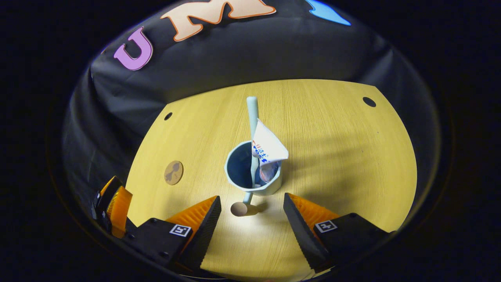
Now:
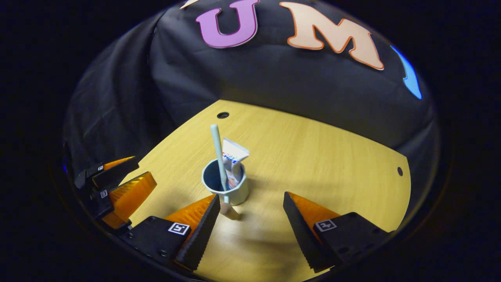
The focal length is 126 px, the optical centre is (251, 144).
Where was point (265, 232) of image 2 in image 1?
hidden
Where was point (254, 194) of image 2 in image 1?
hidden
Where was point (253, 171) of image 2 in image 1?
hidden
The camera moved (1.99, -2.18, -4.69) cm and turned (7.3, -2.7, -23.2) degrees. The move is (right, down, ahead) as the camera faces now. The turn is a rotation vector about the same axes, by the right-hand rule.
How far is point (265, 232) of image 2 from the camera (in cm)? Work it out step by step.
Same point in image 1: hidden, so can't triangulate
Depth by eye ~ 20.7 cm
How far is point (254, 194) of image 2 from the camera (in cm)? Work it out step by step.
Same point in image 1: hidden, so can't triangulate
Depth by eye ~ 27.8 cm
